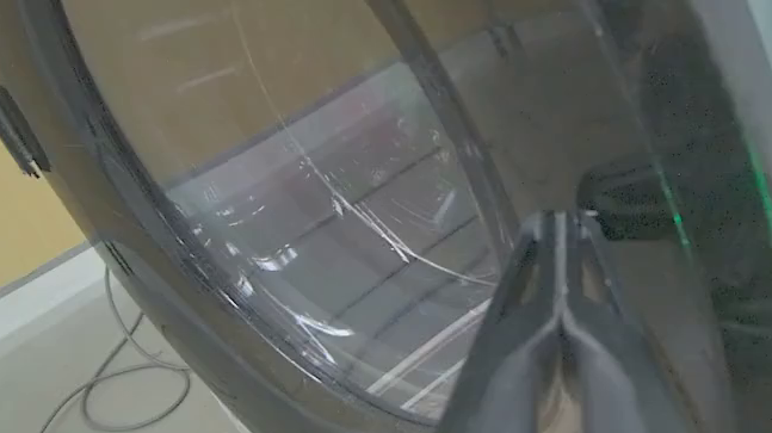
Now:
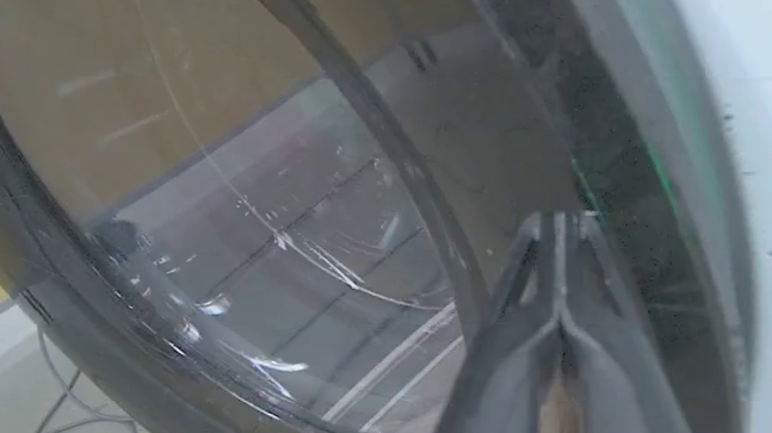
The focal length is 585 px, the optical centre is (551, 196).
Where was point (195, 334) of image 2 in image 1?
[248, 288]
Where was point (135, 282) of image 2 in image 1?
[197, 231]
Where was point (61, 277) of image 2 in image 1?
[138, 218]
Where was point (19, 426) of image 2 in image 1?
[83, 365]
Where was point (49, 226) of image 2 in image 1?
[130, 168]
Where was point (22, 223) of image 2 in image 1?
[105, 163]
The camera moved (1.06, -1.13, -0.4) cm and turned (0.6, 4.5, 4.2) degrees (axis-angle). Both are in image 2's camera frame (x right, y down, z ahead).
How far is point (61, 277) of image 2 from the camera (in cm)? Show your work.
Match in image 1: (138, 218)
Lens distortion: too large to triangulate
Estimated depth ≈ 34.5 cm
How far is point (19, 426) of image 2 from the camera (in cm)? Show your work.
Match in image 1: (83, 365)
Lens distortion: too large to triangulate
Estimated depth ≈ 78.0 cm
